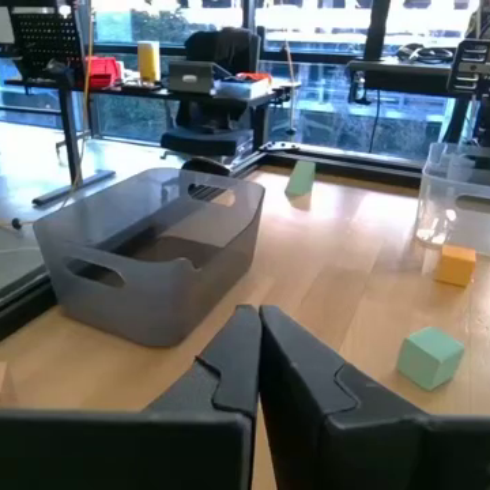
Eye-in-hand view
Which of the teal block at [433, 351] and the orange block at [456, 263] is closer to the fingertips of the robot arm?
The teal block

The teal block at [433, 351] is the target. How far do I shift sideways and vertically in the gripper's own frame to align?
0.140 m right, then 0.117 m down

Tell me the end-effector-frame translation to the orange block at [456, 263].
0.227 m right, then 0.107 m down, then 0.310 m forward

